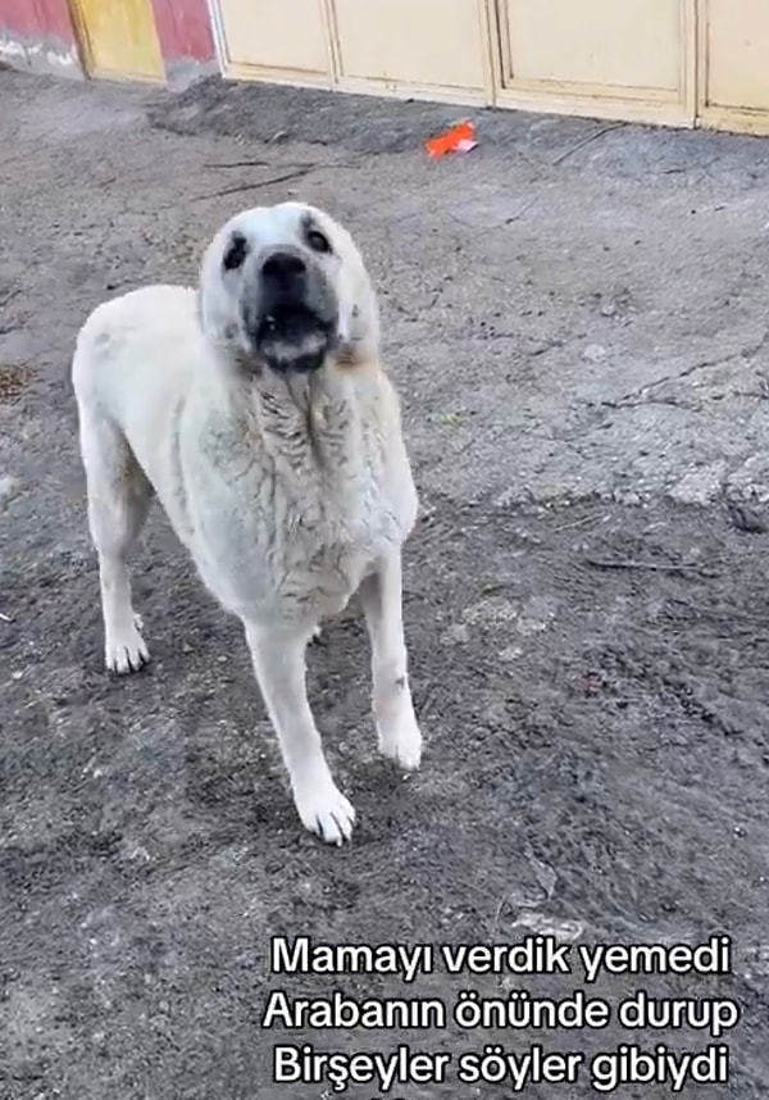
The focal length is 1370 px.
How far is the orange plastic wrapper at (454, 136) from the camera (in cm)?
597.3
